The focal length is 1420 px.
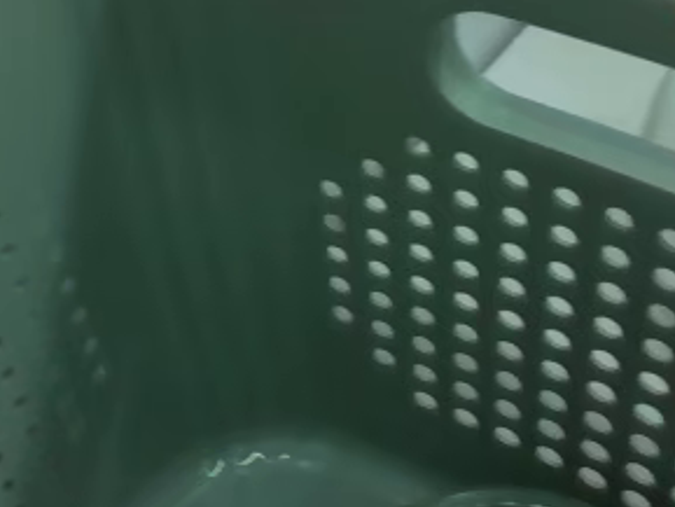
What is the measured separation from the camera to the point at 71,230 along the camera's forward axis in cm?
29.1

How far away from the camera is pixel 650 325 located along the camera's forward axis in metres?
0.275

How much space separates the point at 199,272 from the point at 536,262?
0.079 meters

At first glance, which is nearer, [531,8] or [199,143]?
[531,8]

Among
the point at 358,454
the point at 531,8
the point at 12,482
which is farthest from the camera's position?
the point at 358,454

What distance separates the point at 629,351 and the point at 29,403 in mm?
125

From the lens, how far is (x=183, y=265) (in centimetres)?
31.6

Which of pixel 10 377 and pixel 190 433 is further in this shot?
pixel 190 433

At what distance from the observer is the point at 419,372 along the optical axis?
0.326m

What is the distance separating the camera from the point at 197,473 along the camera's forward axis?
368 mm

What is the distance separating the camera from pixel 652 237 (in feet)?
0.850

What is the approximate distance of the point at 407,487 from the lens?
0.363 meters

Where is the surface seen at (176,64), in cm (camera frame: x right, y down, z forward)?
(-3.2, -3.7, 27.8)

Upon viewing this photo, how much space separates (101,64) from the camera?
10.71 inches

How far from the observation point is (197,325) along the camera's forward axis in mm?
331

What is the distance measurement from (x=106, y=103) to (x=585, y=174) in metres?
0.093

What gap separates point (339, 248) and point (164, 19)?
2.65 inches

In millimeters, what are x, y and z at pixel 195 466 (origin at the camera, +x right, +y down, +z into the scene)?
(-37, 54, 367)

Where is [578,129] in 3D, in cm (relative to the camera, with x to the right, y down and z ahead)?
(4.3, -2.2, 25.9)

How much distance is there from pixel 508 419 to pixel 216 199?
80 millimetres

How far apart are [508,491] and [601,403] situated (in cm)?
2.9

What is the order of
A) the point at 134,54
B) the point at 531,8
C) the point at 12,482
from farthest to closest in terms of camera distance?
the point at 12,482, the point at 134,54, the point at 531,8
